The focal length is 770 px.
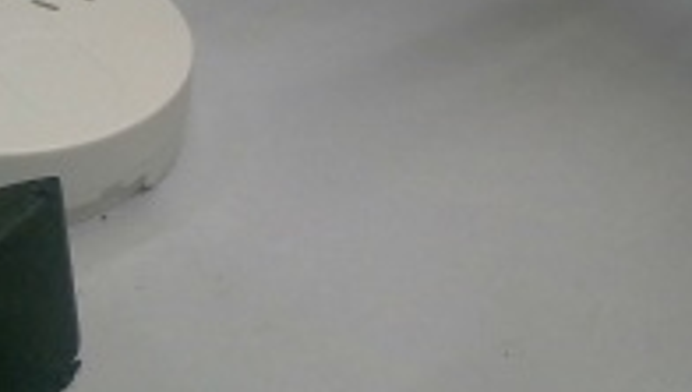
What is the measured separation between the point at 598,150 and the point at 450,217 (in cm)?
8.1

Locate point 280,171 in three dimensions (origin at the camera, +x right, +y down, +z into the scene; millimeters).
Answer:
(-19, -8, 229)

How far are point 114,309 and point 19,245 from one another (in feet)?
0.347

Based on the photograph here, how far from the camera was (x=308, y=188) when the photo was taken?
0.226 metres

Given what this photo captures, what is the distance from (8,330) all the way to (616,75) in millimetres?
295

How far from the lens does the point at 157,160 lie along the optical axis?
202mm

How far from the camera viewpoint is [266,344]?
0.606 feet

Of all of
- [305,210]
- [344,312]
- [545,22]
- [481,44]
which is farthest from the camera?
[545,22]

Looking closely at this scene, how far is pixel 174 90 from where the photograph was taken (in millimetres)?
197

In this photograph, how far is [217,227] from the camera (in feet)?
0.680

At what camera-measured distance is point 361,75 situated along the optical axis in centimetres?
27.6

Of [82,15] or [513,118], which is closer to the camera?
[82,15]

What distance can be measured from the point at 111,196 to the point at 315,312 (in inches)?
2.34

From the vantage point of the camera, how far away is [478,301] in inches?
8.26

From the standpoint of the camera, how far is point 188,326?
0.183 metres

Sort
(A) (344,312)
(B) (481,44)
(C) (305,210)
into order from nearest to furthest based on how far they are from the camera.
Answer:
(A) (344,312) → (C) (305,210) → (B) (481,44)

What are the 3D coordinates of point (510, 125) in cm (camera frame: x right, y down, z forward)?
(6.0, -2.6, 27.6)

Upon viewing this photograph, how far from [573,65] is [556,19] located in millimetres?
38

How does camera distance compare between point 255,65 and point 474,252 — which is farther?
point 255,65

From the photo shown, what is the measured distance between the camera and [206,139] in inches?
9.12

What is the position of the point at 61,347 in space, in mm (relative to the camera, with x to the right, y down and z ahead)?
(-32, 17, 89)

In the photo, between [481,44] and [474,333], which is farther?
[481,44]

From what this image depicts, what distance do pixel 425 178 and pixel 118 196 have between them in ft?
0.311
